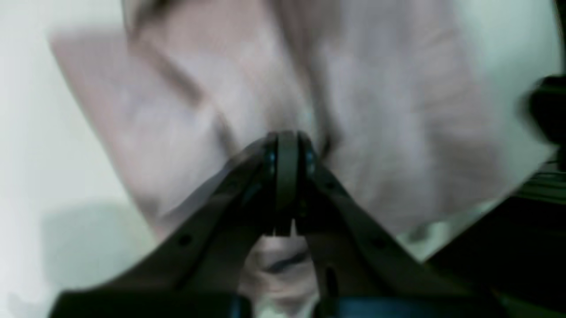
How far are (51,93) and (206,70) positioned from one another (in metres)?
0.063

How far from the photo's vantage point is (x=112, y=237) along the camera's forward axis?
0.113 m

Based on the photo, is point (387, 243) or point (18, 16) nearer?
point (387, 243)

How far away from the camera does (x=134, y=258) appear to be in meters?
0.117

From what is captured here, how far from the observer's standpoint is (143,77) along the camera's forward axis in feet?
0.357

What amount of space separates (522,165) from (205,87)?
0.440m

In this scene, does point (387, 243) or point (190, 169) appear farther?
point (190, 169)

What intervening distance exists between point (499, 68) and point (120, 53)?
1.243 feet

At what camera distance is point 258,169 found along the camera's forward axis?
9.5 cm

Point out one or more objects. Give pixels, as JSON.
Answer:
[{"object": "wrinkled dusty-pink cloth T-shirt", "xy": [248, 88]}]

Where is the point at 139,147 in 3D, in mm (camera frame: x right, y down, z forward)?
(-69, -7, 112)

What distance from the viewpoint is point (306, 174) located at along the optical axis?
93mm

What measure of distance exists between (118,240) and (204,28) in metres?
0.111

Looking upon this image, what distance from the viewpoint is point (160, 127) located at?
114 mm

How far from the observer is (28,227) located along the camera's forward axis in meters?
0.098

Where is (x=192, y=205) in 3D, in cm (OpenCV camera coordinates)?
(-4.8, 2.2, 12.1)

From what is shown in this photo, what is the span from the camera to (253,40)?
123 mm
